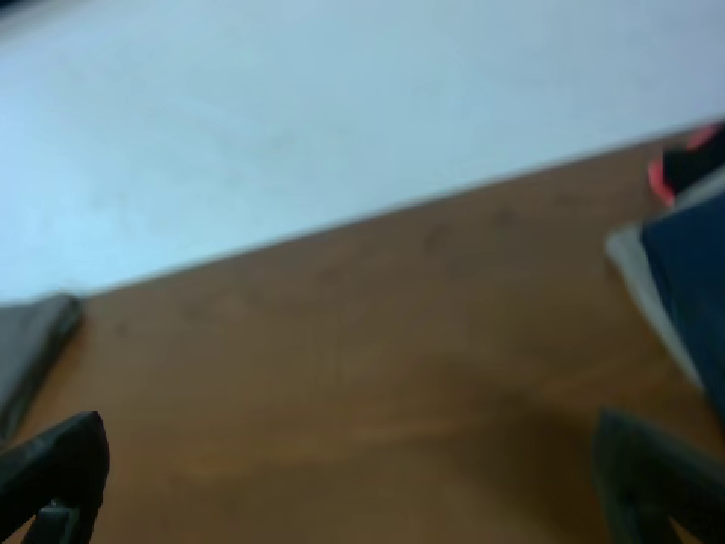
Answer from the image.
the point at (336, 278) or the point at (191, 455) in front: the point at (191, 455)
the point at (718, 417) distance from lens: 361mm
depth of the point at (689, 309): 400mm
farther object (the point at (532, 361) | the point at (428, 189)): the point at (428, 189)
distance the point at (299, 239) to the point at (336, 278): 120mm
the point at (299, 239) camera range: 698mm
